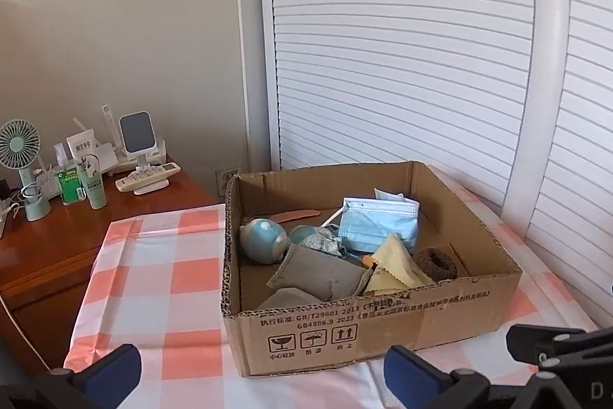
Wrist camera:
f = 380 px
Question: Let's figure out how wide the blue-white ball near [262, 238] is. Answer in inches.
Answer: Approximately 1.8 inches.

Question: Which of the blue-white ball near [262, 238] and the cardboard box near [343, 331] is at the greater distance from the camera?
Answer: The blue-white ball is the more distant one.

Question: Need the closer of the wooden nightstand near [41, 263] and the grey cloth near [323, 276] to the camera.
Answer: The grey cloth is in front.

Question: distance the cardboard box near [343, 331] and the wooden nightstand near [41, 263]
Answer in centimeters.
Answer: approx 52.4 centimeters

